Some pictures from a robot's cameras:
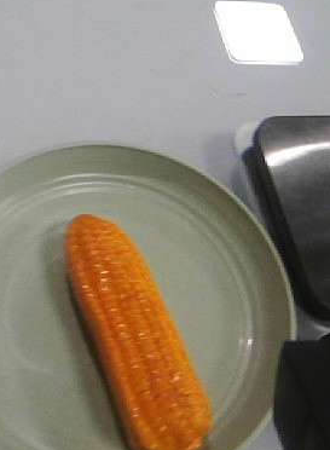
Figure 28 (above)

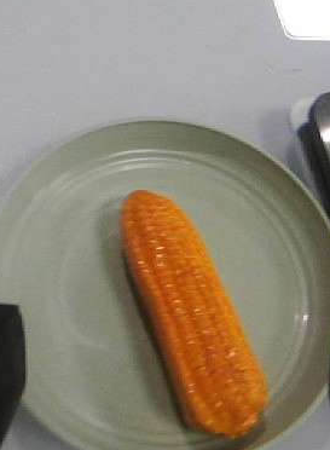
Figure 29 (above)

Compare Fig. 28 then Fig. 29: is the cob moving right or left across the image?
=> Right
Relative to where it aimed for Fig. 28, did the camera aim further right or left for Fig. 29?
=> Left
